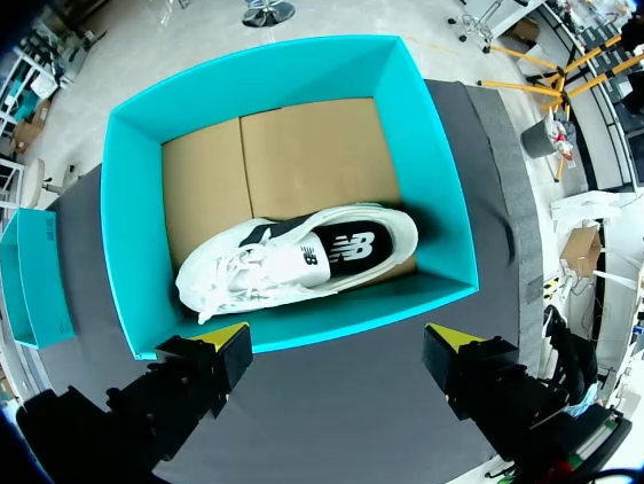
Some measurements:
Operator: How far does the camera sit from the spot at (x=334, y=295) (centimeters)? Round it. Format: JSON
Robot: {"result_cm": 31}
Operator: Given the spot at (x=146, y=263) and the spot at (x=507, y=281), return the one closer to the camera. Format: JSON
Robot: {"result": "spot at (x=146, y=263)"}
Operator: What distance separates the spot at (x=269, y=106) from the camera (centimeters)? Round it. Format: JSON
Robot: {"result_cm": 31}
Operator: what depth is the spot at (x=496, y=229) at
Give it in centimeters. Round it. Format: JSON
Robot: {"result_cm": 34}
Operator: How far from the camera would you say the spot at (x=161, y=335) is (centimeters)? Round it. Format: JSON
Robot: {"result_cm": 24}
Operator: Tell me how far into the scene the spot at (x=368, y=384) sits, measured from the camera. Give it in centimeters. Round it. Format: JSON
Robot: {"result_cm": 33}
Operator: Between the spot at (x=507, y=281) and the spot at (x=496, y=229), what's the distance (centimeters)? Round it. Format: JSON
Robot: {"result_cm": 10}
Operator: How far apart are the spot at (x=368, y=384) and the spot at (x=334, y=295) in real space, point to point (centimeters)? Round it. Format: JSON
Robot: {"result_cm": 17}
